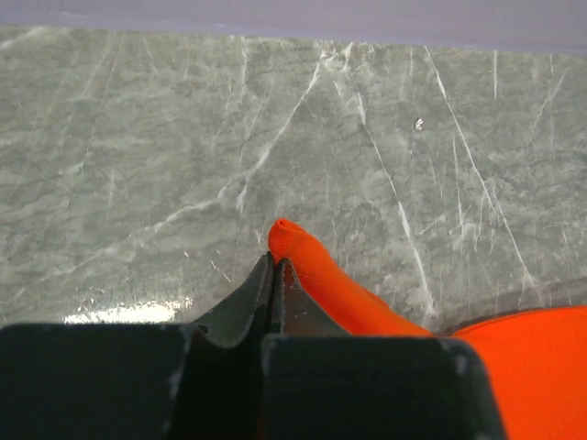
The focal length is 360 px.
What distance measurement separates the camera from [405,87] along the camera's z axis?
1.159ft

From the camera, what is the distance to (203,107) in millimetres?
295

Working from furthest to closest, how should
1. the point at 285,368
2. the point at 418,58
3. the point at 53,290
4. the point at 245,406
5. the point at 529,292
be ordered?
the point at 418,58
the point at 529,292
the point at 53,290
the point at 245,406
the point at 285,368

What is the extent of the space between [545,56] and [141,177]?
0.465 meters

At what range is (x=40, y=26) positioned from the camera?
278 millimetres

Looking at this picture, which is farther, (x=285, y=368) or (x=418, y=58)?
(x=418, y=58)

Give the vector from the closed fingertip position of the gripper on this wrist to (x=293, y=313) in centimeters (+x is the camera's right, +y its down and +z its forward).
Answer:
(0.6, 0.4, -6.2)

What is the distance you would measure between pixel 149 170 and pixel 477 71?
350 mm

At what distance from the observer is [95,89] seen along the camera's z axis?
27.7cm

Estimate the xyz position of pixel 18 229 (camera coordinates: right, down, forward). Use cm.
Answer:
(-18.5, 0.5, 24.0)

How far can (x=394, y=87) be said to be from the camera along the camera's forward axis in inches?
13.77

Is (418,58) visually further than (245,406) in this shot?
Yes

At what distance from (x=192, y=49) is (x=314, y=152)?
0.450 ft

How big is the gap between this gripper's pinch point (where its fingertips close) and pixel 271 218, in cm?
13.9

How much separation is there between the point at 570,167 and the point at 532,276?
0.142m

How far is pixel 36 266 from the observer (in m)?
0.238

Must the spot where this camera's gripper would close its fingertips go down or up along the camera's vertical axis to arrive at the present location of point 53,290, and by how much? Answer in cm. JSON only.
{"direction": "down", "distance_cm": 2.8}

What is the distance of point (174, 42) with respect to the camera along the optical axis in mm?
303

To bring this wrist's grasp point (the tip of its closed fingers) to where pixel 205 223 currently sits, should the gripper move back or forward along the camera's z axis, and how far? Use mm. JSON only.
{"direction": "forward", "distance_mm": 124}

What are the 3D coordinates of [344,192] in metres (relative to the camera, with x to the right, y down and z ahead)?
(0.045, -0.026, 0.308)

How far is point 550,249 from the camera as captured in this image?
0.349 m

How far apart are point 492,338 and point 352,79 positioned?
0.262 metres

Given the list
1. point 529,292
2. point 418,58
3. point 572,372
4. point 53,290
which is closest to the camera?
point 53,290

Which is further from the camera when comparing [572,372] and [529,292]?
[529,292]

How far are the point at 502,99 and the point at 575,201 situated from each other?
5.20 inches

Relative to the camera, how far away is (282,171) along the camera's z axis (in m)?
0.299

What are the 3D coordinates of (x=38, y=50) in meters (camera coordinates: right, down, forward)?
(-0.195, -0.132, 0.273)
